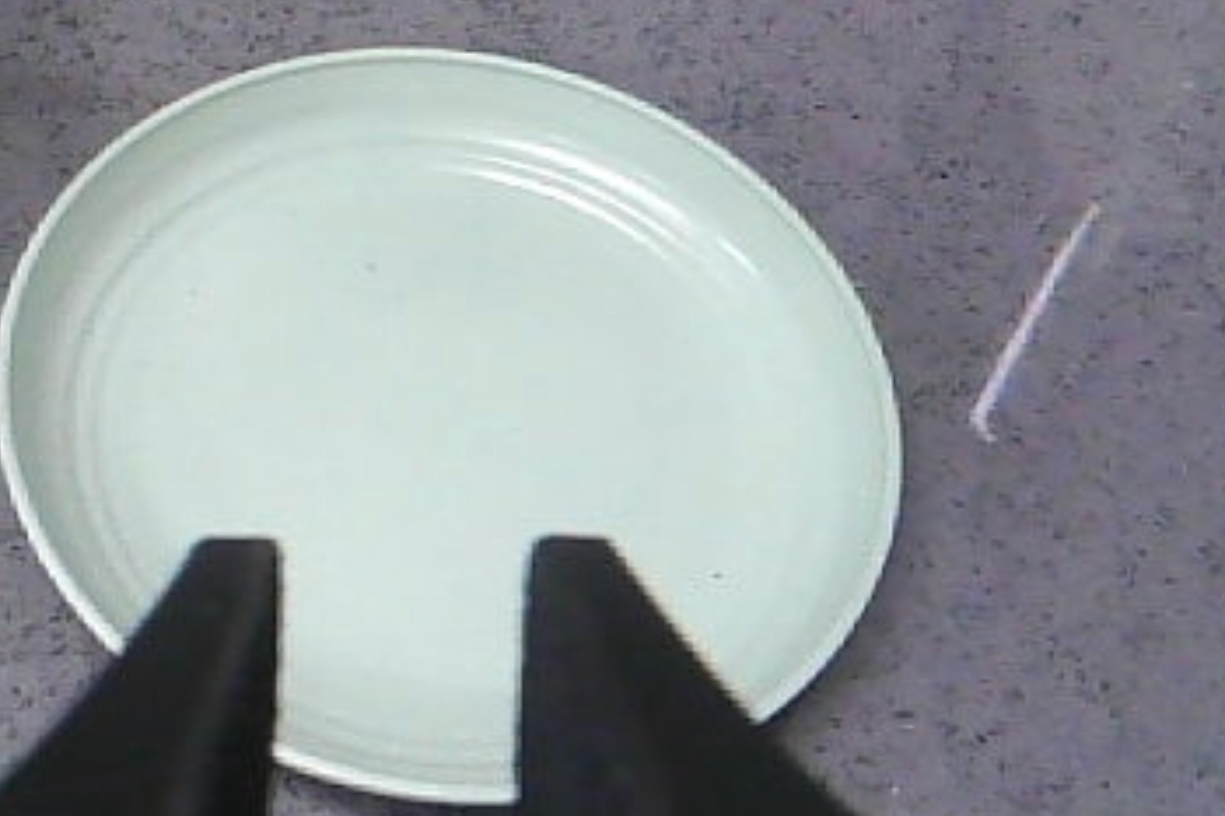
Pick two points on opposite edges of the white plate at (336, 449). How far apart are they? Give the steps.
Actual span ~ 19.4 cm
Endpoints: (37, 547), (846, 284)
Apparent span = sqrt((846 - 37)**2 + (547 - 284)**2) = 851 px
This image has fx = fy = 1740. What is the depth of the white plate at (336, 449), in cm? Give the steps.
Depth = focal length * actual span / apparent span = 1740 * 19.4 / 851 = 39.7 cm
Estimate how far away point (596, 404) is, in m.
0.403
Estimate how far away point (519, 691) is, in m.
0.110
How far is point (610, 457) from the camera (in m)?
0.394
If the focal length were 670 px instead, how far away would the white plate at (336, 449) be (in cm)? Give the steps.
Depth = focal length * actual span / apparent span = 670 * 19.4 / 851 = 15.3 cm
